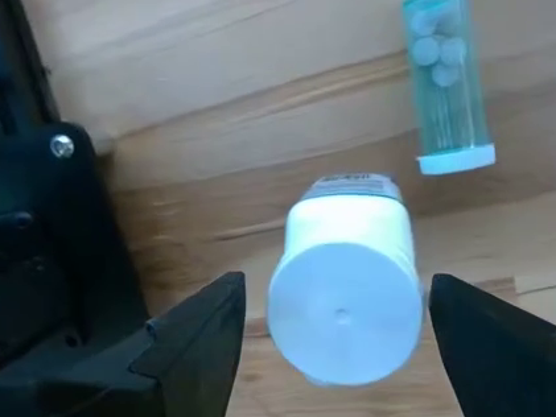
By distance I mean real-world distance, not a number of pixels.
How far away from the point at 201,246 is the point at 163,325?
12.9 cm

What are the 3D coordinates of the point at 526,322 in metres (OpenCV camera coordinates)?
(0.045, 0.021, 0.074)

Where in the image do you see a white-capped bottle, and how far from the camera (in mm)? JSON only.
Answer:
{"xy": [345, 296], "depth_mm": 92}

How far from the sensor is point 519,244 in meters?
0.170

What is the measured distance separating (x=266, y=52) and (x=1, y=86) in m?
0.113

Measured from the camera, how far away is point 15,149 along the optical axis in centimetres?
18.6

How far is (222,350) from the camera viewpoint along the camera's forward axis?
8.4 cm

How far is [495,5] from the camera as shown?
0.155 meters

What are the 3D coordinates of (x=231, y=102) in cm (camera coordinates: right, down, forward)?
(-1.9, -4.5, 18.6)

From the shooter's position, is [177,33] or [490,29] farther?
[177,33]

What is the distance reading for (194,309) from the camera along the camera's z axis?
0.082m

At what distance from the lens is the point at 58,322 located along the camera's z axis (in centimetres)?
16.6

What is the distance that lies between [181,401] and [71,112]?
177mm

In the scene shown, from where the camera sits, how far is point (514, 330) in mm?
70

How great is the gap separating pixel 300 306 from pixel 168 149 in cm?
12.5

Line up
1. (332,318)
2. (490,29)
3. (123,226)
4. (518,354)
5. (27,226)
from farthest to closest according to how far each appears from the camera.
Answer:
(123,226) → (27,226) → (490,29) → (332,318) → (518,354)

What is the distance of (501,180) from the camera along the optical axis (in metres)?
0.166

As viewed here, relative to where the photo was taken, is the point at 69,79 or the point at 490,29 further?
the point at 69,79
